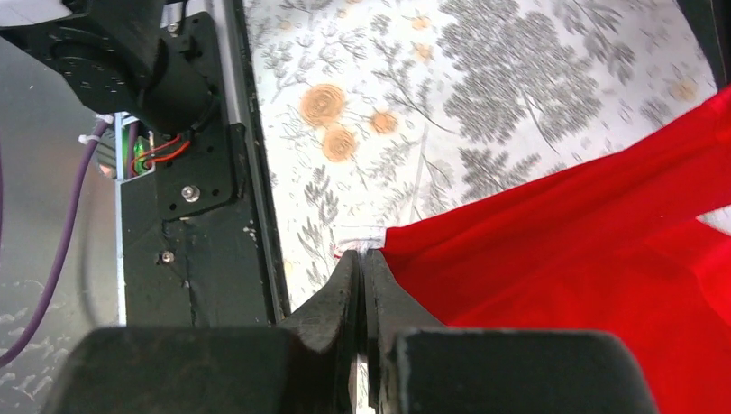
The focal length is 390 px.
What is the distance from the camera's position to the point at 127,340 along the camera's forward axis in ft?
0.109

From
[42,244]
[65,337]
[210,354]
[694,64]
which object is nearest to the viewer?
[210,354]

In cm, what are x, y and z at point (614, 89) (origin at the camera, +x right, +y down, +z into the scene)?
(17.4, -8.2, 27.1)

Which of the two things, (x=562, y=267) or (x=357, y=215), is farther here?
(x=357, y=215)

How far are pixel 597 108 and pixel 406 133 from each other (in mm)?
133

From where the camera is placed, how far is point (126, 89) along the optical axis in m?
0.252

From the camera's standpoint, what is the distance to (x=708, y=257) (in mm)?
224

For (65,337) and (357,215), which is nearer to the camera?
(357,215)

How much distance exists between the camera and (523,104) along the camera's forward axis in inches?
11.17

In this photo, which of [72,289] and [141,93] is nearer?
[141,93]

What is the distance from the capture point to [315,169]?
30.9 centimetres

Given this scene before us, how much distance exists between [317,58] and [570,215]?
24.1 centimetres

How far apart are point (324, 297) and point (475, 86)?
0.249m

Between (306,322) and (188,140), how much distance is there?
29.6 centimetres

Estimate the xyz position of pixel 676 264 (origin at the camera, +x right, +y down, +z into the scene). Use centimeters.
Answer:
(18.3, 3.4, 22.6)

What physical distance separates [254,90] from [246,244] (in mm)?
138

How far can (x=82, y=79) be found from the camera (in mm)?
242

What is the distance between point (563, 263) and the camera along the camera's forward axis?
218 mm

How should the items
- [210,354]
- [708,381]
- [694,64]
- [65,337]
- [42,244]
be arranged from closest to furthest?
[210,354] < [708,381] < [694,64] < [65,337] < [42,244]

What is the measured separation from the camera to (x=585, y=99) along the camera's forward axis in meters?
0.274

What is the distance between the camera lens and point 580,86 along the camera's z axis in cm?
27.8

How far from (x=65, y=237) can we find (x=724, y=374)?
46.8 cm

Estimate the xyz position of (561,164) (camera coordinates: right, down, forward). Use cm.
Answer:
(13.4, -2.9, 26.6)
